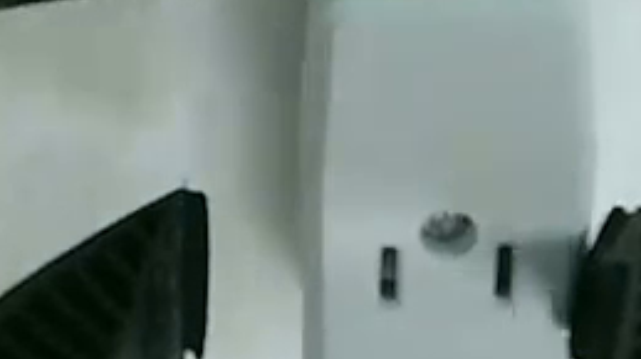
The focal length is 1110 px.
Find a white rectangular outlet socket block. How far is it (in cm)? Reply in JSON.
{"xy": [444, 85], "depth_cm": 11.8}
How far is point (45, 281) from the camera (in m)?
0.11
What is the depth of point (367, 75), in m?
0.12
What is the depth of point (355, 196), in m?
0.12
